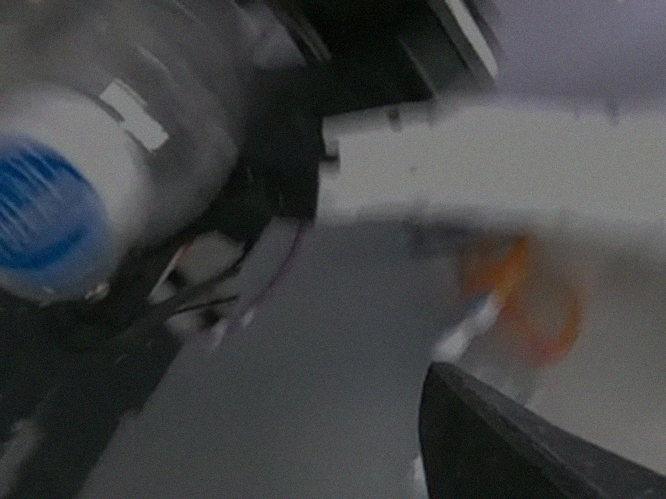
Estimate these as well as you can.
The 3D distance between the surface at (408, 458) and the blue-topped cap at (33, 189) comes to 66.9 cm.
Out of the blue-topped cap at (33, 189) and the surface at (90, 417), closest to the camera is the blue-topped cap at (33, 189).
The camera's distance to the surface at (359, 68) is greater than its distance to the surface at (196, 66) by 3.9 cm.
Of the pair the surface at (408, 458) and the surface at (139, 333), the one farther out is the surface at (408, 458).
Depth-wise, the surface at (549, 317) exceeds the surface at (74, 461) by 48.3 cm.
